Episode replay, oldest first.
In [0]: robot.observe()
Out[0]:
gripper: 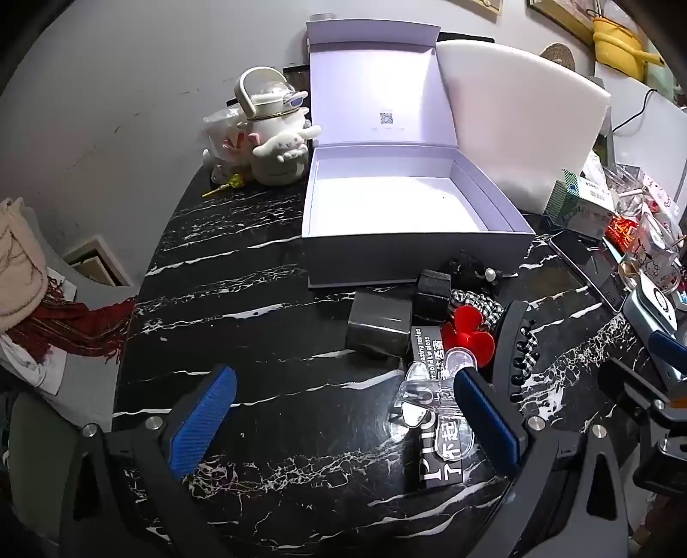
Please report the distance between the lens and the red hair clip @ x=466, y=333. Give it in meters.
Depth: 0.176 metres.
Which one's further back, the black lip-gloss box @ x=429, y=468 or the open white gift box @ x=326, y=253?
My answer is the open white gift box.
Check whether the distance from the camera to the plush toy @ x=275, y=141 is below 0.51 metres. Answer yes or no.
Yes.
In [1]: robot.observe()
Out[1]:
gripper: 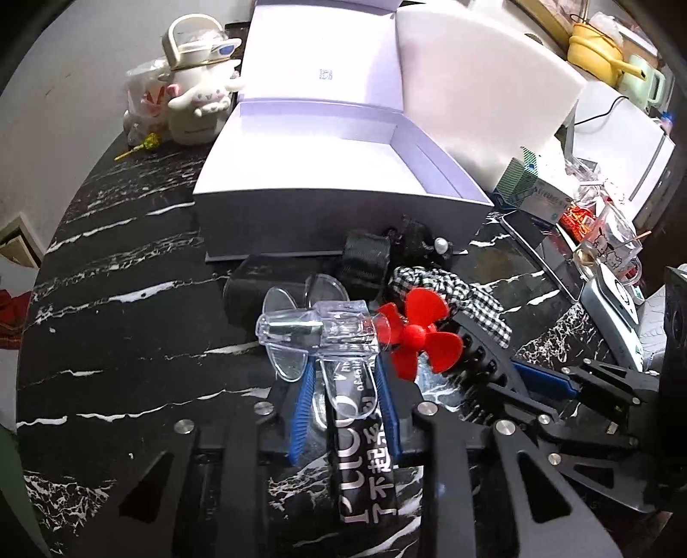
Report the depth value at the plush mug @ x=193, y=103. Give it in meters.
Estimated at 0.209 metres.
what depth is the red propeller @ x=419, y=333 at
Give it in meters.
0.136 metres from the camera.
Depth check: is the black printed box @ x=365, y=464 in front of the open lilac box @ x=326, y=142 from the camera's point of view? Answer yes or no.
Yes.
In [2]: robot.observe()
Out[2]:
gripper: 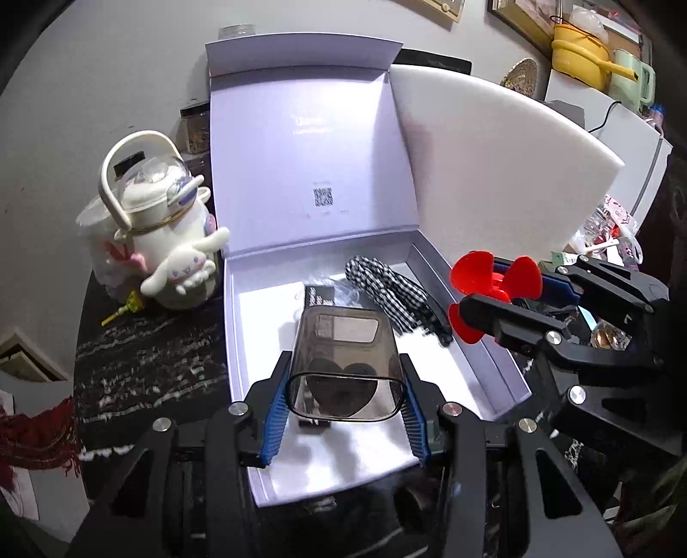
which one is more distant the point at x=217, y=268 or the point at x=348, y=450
The point at x=217, y=268 is deeper.
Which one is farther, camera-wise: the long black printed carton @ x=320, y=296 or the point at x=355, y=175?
The point at x=355, y=175 is deeper.
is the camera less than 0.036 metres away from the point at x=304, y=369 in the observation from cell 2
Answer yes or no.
No.
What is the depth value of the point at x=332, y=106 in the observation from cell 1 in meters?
That's 0.284 metres.
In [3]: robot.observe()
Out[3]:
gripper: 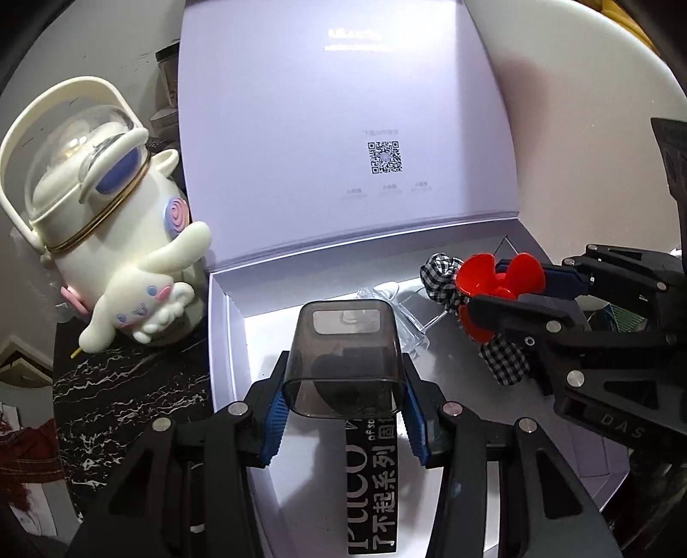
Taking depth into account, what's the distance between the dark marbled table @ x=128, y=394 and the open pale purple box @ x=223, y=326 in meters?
Looks like 0.123 metres.
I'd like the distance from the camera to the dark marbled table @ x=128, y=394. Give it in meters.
It's roughly 0.146 metres from the lens.
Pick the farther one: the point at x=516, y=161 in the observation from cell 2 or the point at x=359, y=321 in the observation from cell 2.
That would be the point at x=516, y=161 in the observation from cell 2.
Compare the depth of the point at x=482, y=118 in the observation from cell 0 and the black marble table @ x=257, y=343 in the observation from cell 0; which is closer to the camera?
The black marble table @ x=257, y=343 in the observation from cell 0 is nearer.
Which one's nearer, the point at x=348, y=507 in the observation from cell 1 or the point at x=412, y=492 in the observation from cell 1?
The point at x=348, y=507 in the observation from cell 1 is closer to the camera.
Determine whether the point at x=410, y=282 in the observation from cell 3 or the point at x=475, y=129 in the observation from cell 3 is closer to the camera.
The point at x=475, y=129 in the observation from cell 3 is closest.
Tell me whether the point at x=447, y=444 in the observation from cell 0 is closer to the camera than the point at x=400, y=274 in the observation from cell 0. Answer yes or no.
Yes.
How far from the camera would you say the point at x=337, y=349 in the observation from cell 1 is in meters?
Depth: 0.112 metres.
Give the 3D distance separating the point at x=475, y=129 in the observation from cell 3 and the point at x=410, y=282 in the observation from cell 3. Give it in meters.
~0.124 metres
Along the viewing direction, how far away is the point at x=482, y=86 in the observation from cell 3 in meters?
Around 0.128 metres.
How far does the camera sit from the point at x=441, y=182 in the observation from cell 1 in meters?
That's 0.249 metres.
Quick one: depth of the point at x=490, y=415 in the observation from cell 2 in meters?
That's 0.208 metres.
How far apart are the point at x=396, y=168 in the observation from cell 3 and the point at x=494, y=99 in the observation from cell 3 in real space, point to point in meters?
Approximately 0.108 metres.
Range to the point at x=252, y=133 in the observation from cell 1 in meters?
Approximately 0.290 metres.
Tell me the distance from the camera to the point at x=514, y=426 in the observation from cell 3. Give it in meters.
Its depth is about 0.063 metres.
